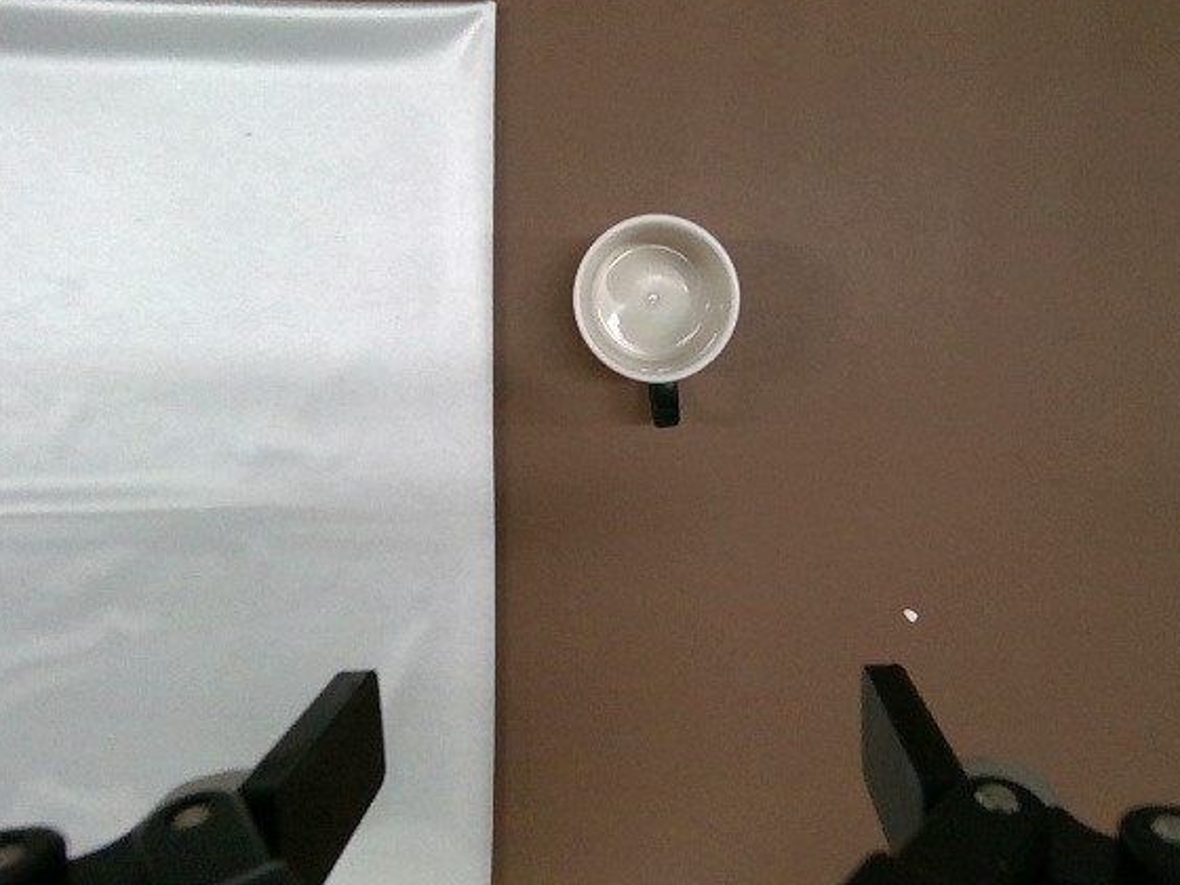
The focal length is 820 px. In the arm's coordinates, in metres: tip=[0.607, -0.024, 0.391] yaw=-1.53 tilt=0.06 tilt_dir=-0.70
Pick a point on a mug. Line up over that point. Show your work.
Mug: pixel (656, 296)
Going straight down, the gripper lands at: (634, 427)
Gap right in the picture: about 0.017 m
Gap up in the picture: about 0.088 m
Picture right, in the arm's axes = (cos(yaw), sin(yaw)) = (cos(-1.53), sin(-1.53)) = (0.041, -0.999)
Picture up, in the arm's axes = (-sin(yaw), cos(yaw)) = (0.999, 0.041)
Move = gap right * picture right + gap up * picture up = 0.017 * (0.041, -0.999) + 0.088 * (0.999, 0.041) = (0.089, -0.013) m
Target = tip + move = (0.607, -0.024) + (0.089, -0.013) = (0.696, -0.037) m
Distance to move = sqrt(0.089^2 + (-0.013)^2) = 0.090 m
Lined up to begin with (within 0.02 m)? 0.090 >= 0.02, so no
